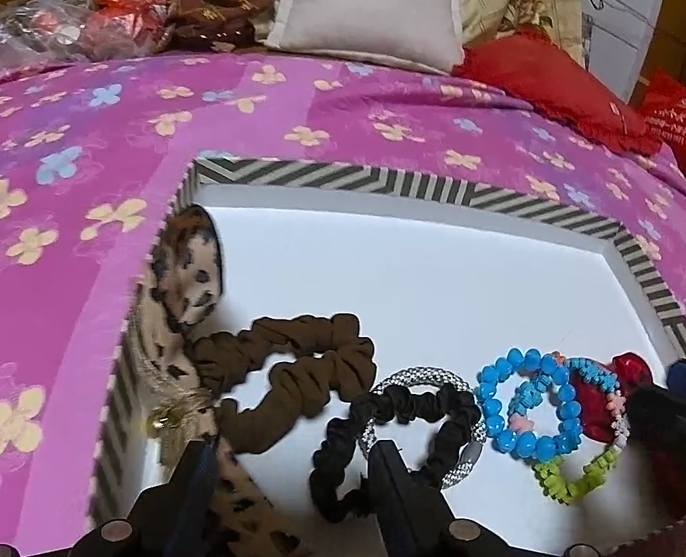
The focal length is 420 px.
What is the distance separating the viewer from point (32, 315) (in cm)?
17.9

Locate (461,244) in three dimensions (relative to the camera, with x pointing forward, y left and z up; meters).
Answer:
(0.269, -0.079, 0.024)

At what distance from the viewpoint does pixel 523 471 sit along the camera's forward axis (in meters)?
0.161

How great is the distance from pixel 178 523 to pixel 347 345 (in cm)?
11.2

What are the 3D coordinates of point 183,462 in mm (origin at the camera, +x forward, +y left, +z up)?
(94, 41, -47)

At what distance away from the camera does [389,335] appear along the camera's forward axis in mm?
204

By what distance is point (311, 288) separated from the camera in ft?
0.715

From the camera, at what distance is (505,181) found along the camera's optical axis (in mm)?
370

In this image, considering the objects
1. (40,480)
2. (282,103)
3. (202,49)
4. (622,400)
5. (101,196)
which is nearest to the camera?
(40,480)

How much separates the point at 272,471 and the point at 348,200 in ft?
0.572

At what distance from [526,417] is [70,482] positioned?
203 mm

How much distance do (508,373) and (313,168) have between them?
0.526 feet

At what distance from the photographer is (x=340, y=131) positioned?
14.97 inches

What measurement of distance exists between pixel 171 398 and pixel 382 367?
0.316ft

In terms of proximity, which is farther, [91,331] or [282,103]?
[282,103]

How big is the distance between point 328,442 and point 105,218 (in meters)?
0.205

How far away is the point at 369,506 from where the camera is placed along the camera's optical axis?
135 millimetres

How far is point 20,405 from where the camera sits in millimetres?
142

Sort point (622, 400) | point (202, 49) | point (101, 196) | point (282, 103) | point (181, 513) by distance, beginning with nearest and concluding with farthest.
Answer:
point (181, 513) → point (622, 400) → point (101, 196) → point (282, 103) → point (202, 49)

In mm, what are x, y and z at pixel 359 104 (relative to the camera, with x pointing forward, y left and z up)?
(420, -21, 187)

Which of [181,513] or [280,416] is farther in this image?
[280,416]

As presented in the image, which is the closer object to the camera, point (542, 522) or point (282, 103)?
point (542, 522)

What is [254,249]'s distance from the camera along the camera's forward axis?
0.233m
